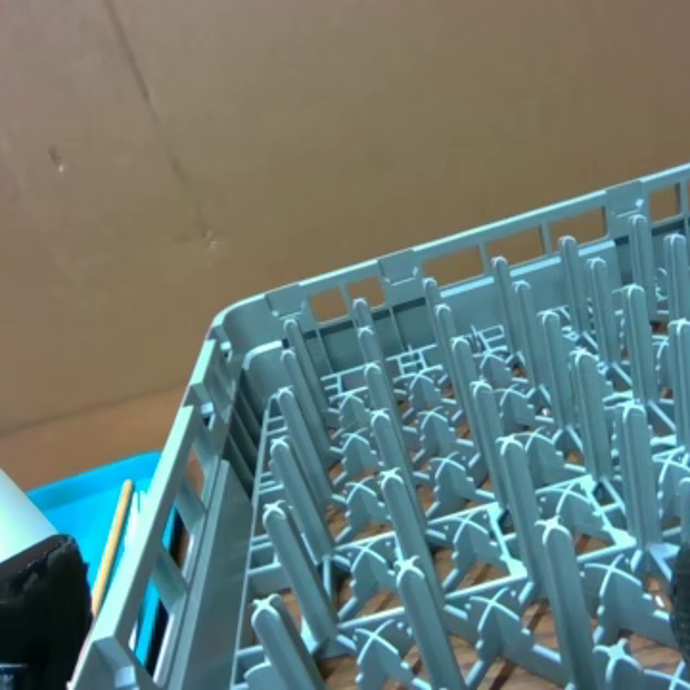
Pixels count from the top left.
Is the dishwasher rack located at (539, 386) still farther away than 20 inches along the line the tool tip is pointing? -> No
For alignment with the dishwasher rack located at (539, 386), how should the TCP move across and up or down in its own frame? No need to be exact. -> Right 4 inches, then down 5 inches
